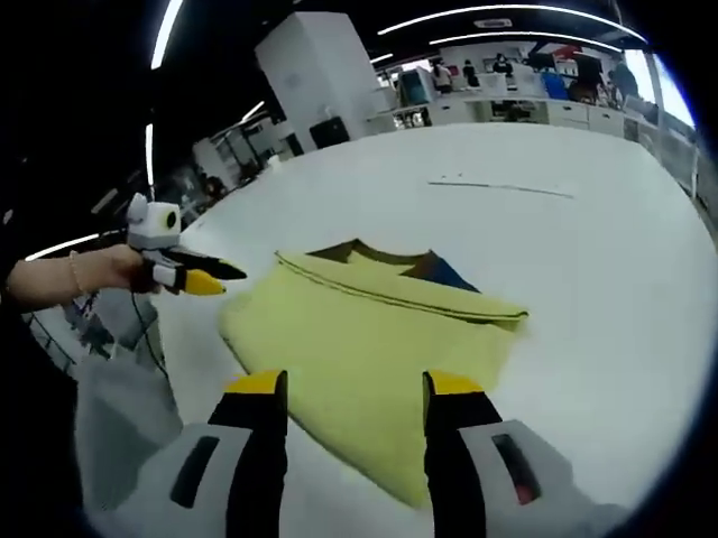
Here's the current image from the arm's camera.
Quick one: depth of the point at (480, 331)?
Answer: 0.174 m
Quick one: depth of the point at (539, 315)?
Answer: 0.163 m
Quick one: depth of the point at (199, 276)?
Answer: 0.227 m
Quick one: depth of the point at (371, 239)?
Answer: 0.354 m
Quick one: depth of the point at (256, 297)?
Answer: 0.338 m
Quick one: depth of the point at (338, 365)?
Answer: 0.206 m
Need depth of the point at (392, 66) from the camera.
Answer: 4.570 m
Calculate the distance from the point at (392, 66) to the point at (371, 239).
Answer: 6.920 m
